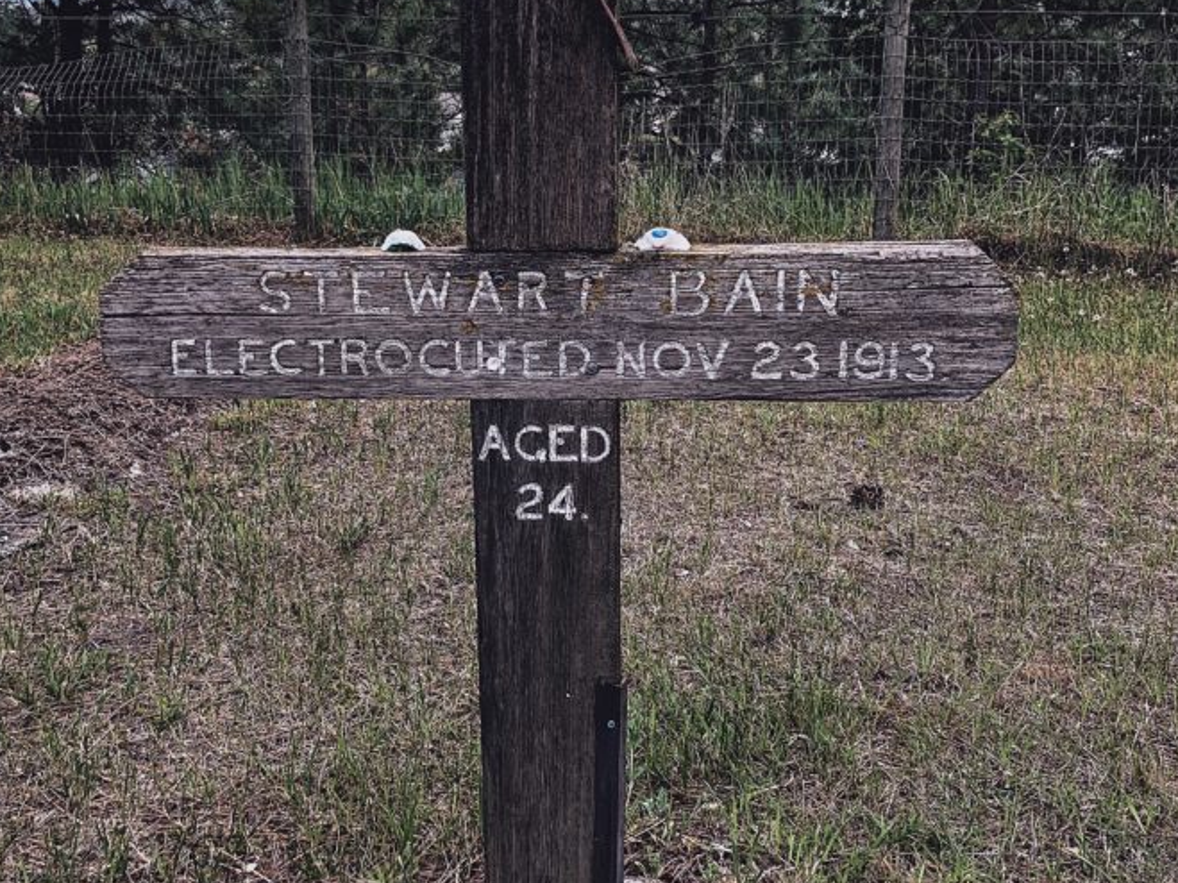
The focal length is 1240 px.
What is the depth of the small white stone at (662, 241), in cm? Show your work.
Edge pixels: (632, 244), (691, 244)
Physical size ≈ 8.2 cm
Size in the image = 691 - 632 = 59 px
Distance = focal length · physical size / size in the image = 1240 · 8.2 / 59 = 172.3 cm
